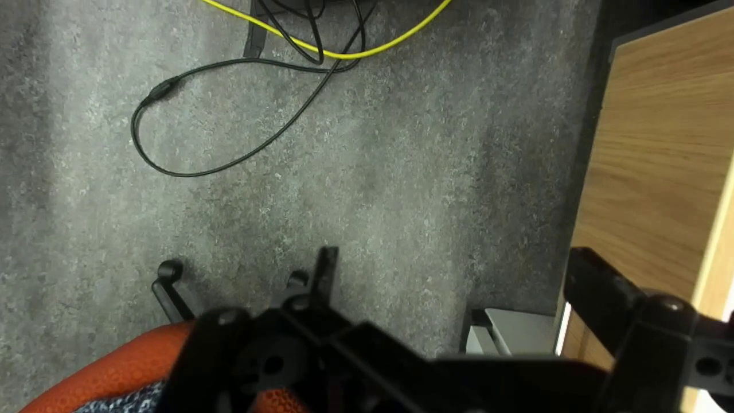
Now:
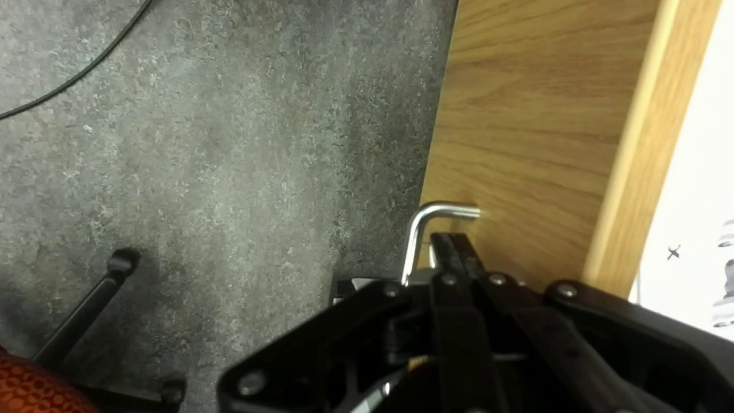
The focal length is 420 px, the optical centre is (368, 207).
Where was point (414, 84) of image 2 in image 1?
[548, 131]
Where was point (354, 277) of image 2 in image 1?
[487, 307]
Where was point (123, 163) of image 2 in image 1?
[301, 202]
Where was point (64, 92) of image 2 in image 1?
[264, 148]
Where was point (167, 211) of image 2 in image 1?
[331, 241]
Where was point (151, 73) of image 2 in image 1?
[325, 132]
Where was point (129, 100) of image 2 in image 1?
[308, 153]
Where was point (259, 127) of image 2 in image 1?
[407, 173]
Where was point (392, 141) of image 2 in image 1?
[525, 184]
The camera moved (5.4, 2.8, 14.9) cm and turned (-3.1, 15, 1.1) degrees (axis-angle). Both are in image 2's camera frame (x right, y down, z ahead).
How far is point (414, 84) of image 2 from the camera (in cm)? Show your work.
Same point in image 1: (548, 131)
Lens distortion: small
Without the rotation = (548, 131) rotated by (3.1, -15, -1.1) degrees = (428, 111)
Disparity in y = 111 − 84 = 27 px
Pixels from centre = 111 − 207 = -96 px
Depth = (focal length × move down − pixels from centre × move ahead) ÷ disparity = (420 × 2.8 − (-96) × 14.9) ÷ 27 = (1176 − (-1430.4)) ÷ 27 = 2606.4 ÷ 27 = 96.5 cm
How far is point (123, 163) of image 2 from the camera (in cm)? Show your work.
Same point in image 1: (301, 202)
Lens distortion: small
Without the rotation = (301, 202) rotated by (3.1, -15, -1.1) degrees = (180, 180)
Disparity in x = 180 − 123 = 57 px
Pixels from centre = 180 − 368 = -188 px
Depth = (focal length × move right − pixels from centre × move ahead) ÷ disparity = (420 × 5.4 − (-188) × 14.9) ÷ 57 = (2268 − (-2801.2)) ÷ 57 = 5069.2 ÷ 57 = 88.9 cm
